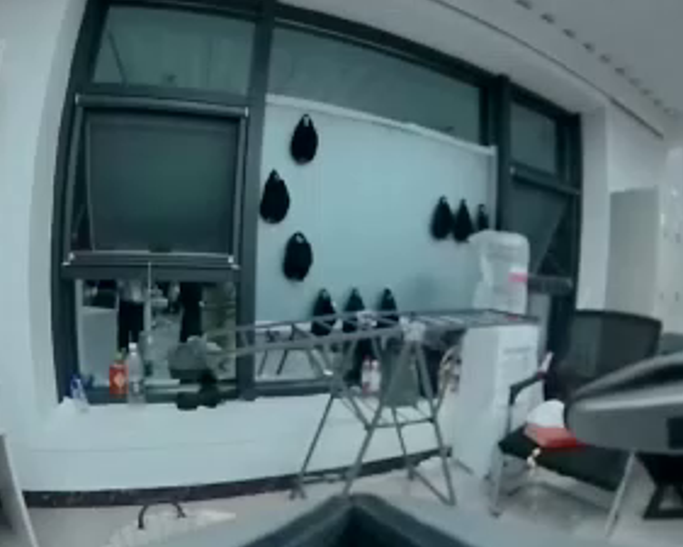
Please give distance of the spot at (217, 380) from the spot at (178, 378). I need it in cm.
21.7 cm.
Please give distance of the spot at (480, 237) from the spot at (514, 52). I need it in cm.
134.6 cm.
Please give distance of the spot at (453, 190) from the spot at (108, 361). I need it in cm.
228.5 cm.
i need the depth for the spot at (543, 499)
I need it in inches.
58.3 in.
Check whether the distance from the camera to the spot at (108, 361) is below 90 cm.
No.
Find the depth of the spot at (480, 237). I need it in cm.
192.2 cm.
